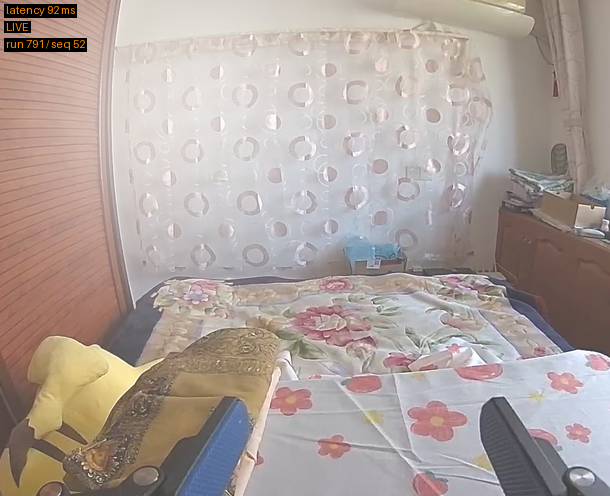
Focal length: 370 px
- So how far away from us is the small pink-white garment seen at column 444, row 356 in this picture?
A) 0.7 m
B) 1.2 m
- A) 0.7 m
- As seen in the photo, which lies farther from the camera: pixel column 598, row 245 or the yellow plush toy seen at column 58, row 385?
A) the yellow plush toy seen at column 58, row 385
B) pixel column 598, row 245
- B) pixel column 598, row 245
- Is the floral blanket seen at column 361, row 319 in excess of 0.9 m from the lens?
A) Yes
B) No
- A) Yes
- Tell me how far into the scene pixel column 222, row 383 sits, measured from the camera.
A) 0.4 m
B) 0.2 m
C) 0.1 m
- A) 0.4 m
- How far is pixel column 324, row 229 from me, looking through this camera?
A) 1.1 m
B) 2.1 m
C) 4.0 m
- B) 2.1 m
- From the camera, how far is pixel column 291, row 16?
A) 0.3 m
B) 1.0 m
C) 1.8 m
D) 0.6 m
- C) 1.8 m
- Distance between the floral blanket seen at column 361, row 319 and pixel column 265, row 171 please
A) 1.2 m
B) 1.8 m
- A) 1.2 m
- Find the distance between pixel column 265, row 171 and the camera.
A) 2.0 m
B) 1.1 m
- A) 2.0 m
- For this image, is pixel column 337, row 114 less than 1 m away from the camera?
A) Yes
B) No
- B) No
